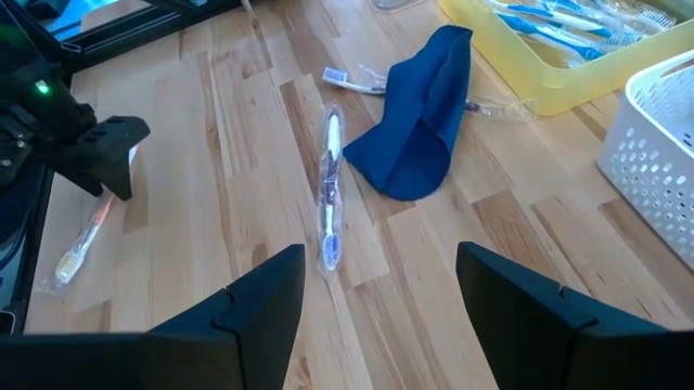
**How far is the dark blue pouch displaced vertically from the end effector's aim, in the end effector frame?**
1.4 cm up

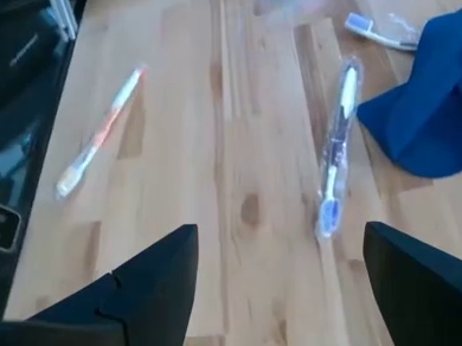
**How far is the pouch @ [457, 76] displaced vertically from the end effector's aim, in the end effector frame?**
1.8 cm up

